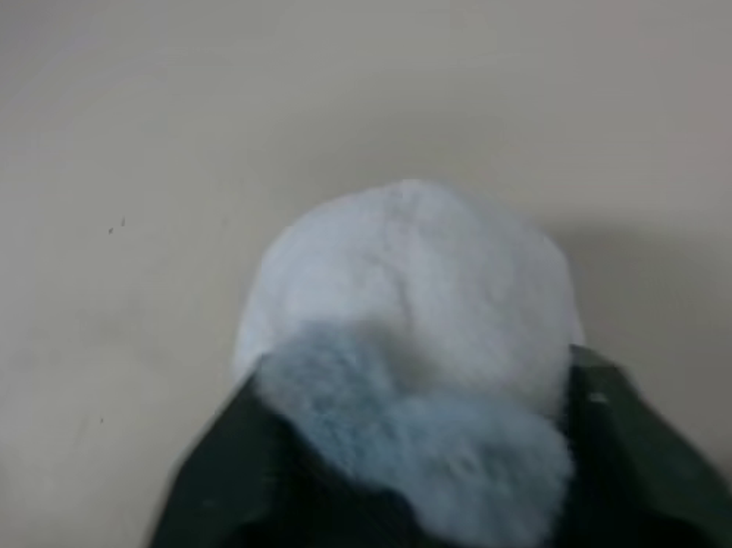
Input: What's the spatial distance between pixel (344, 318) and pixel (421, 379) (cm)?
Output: 1.3 centimetres
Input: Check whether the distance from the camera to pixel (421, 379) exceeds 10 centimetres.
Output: no
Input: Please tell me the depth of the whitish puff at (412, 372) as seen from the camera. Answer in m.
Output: 0.069 metres
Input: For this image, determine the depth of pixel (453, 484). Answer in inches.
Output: 2.3 inches
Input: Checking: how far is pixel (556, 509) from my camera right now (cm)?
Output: 6.4 centimetres
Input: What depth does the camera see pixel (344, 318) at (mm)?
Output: 74 millimetres
